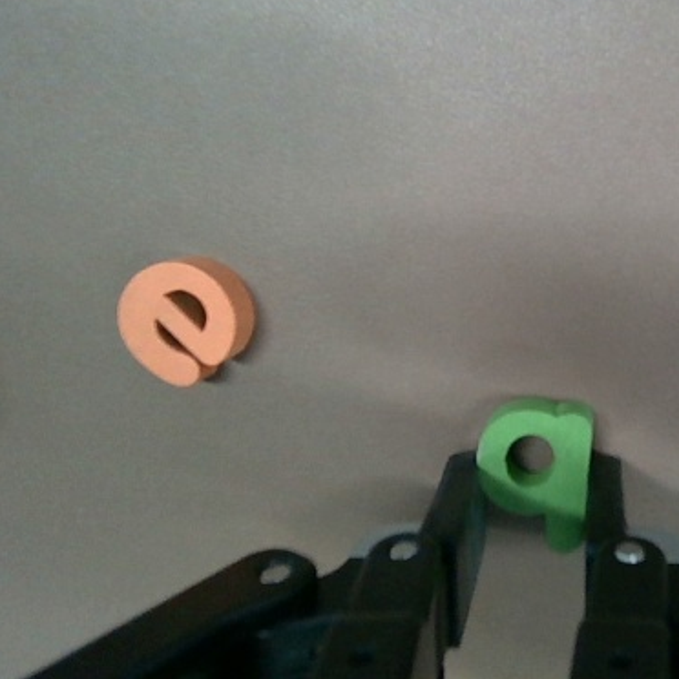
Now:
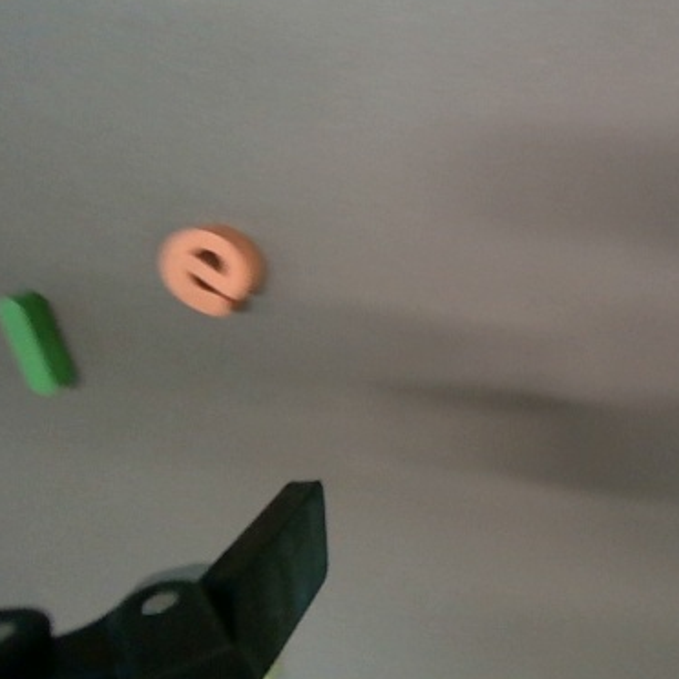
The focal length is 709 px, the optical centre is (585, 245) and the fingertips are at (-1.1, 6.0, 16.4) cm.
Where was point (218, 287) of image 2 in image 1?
[191, 346]
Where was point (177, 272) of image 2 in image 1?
[144, 321]
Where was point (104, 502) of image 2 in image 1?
out of view
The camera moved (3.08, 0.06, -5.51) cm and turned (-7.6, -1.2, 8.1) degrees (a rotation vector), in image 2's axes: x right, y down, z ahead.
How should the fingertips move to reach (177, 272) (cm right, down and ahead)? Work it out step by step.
Same point in image 1: (144, 321)
Lens distortion: small
Without the rotation = (144, 321) rotated by (7.6, 1.2, -8.1) degrees = (177, 285)
Disparity in y = 285 - 272 = 13 px
Pixels from centre = 285 - 245 = 40 px
Depth = (focal length * move down - pixels from centre * move ahead) / disparity = (709 * 0.06 - 40 * (-5.51)) / 13 = (42.54 - (-220.4)) / 13 = 262.94 / 13 = 20.2 cm
Right of the camera = (x - centre x) * depth / focal length = (177 - 585) * 20.2 / 709 = -11.6 cm
Down from the camera = (y - centre y) * depth / focal length = (272 - 245) * 20.2 / 709 = 0.8 cm
From the fingertips = (right, down, depth) - fingertips = (-11.6, 0.8, 20.2) - (-1.1, 6.0, 16.4) = (-10.5, -5.2, 3.8) cm
Between the fingers? no
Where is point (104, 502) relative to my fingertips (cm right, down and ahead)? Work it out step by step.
Same point in image 1: out of view, so can't triangulate
Depth by eye: about 24.1 cm
Right of the camera: about -16.5 cm
Down from the camera: about 8.9 cm
From the fingertips = (right, down, depth) - fingertips = (-16.5, 8.9, 24.1) - (-1.1, 6.0, 16.4) = (-15.4, 2.9, 7.7) cm
Between the fingers? no
